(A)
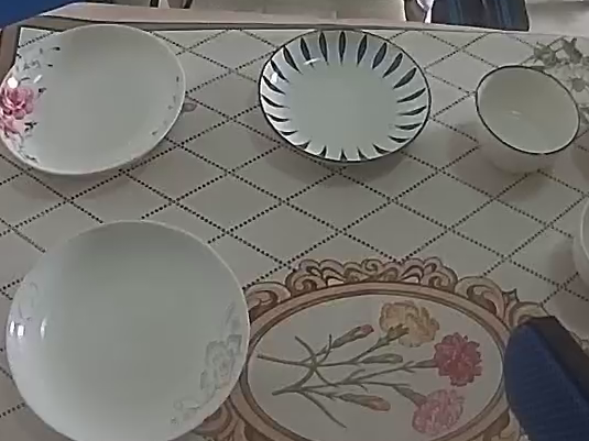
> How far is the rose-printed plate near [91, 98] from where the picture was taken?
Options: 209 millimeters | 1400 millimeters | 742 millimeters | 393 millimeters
742 millimeters
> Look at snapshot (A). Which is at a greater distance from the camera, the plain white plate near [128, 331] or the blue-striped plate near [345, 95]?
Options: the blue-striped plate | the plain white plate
the blue-striped plate
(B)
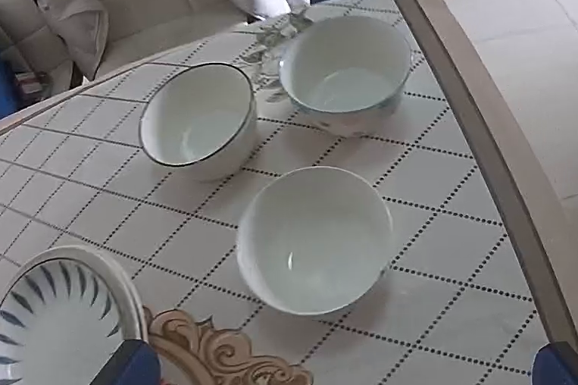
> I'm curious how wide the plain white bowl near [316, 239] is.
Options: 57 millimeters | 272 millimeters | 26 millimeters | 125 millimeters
125 millimeters
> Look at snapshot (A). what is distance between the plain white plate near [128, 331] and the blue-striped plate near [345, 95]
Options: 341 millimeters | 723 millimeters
341 millimeters
